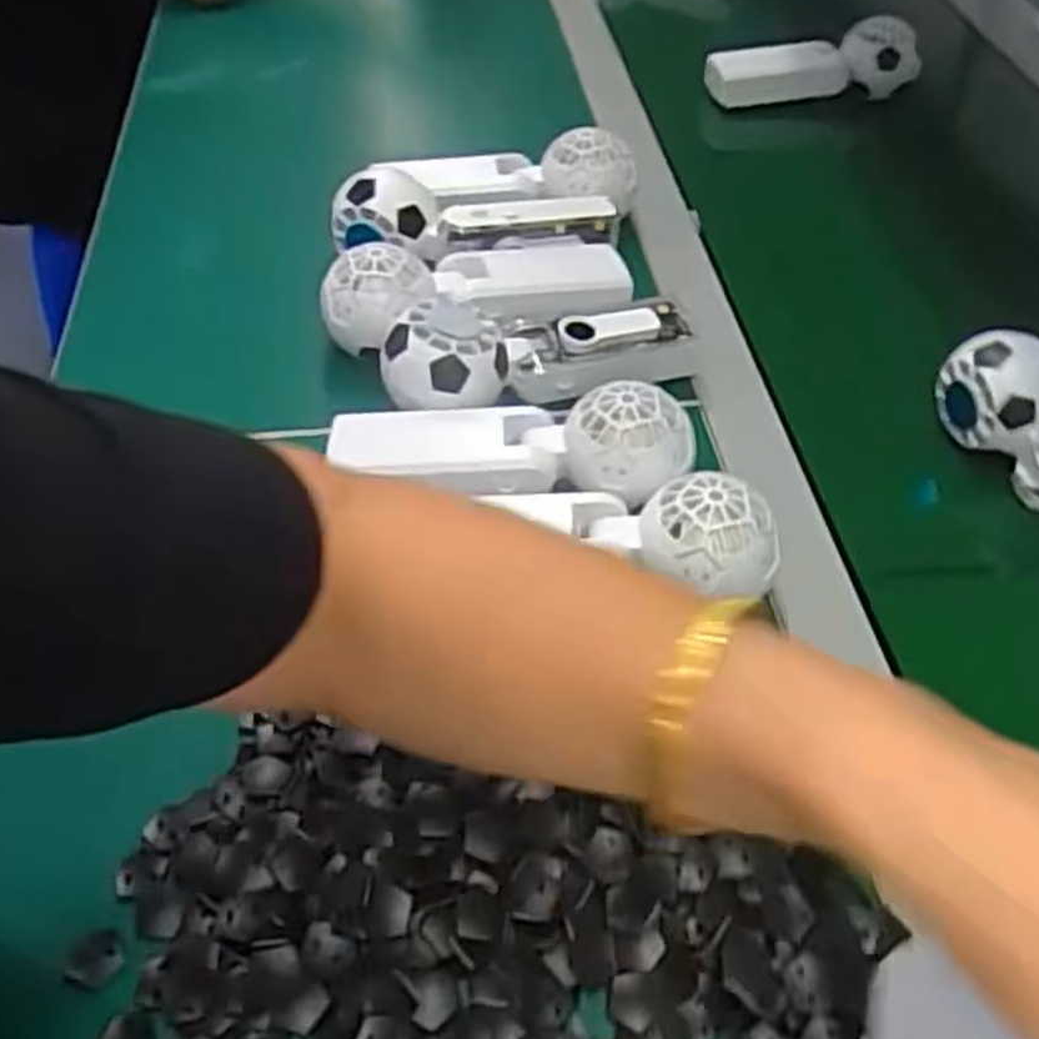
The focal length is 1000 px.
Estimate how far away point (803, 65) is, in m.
0.78
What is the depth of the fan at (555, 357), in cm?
51.8
